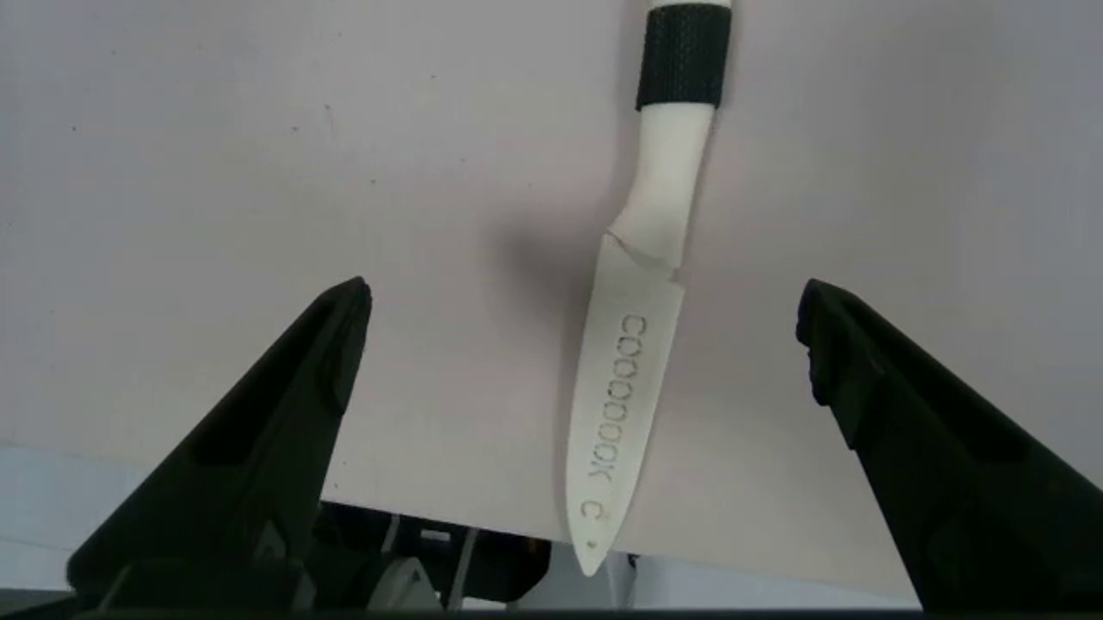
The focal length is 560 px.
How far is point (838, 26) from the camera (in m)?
0.145
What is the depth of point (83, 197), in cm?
17.7
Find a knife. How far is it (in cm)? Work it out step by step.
Pixel: (638, 290)
Edges: (596, 275), (682, 292)
Span in pixels = sqrt((682 - 596)^2 + (292 - 275)^2) = 88 px
Physical span: about 2.5 cm
Depth = focal length * physical span / span in pixels = 560 * 2.5 / 88 = 15.9 cm
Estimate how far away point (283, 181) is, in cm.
16.9
